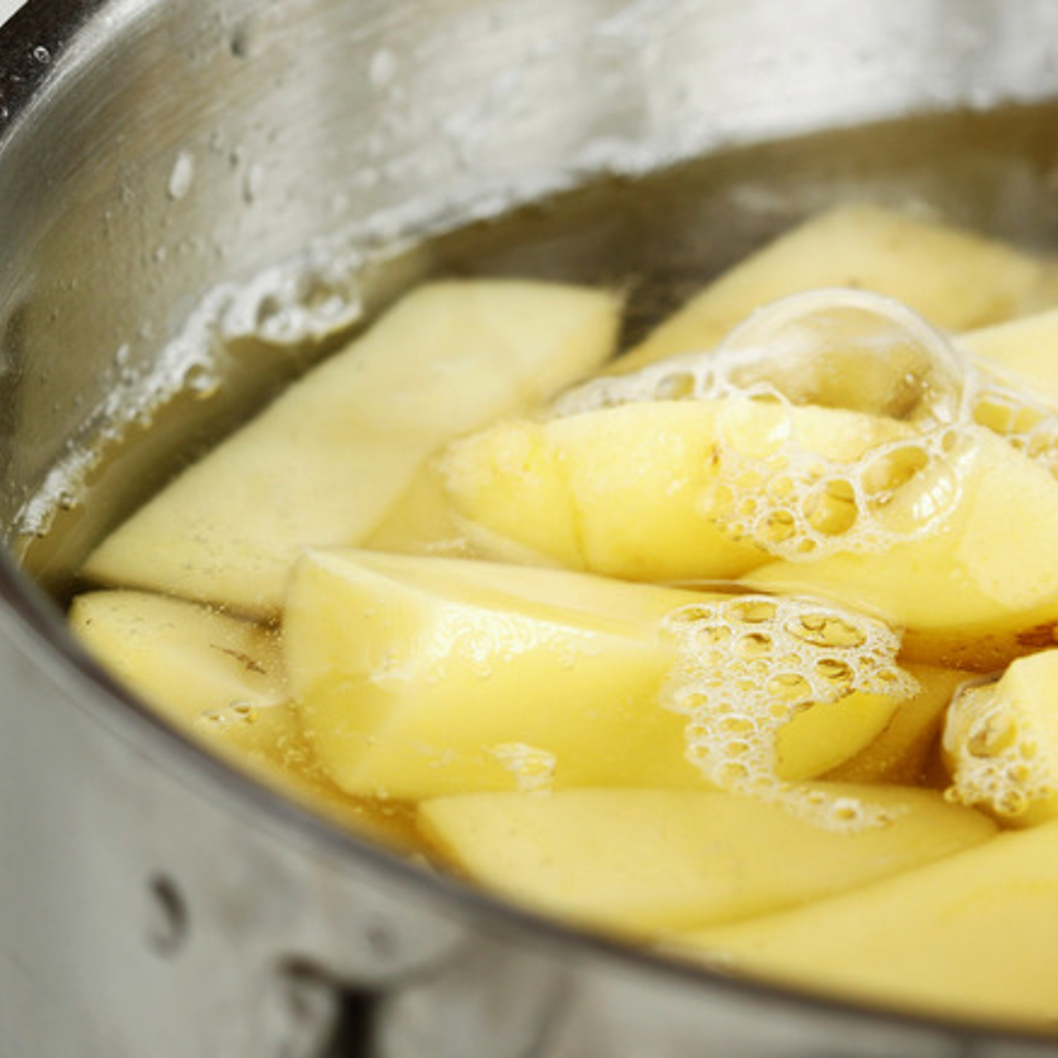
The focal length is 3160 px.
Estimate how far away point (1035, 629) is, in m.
0.308
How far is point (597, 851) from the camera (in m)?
0.274
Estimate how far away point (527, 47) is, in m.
0.383
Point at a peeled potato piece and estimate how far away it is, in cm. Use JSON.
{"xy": [506, 677], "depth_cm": 28.7}
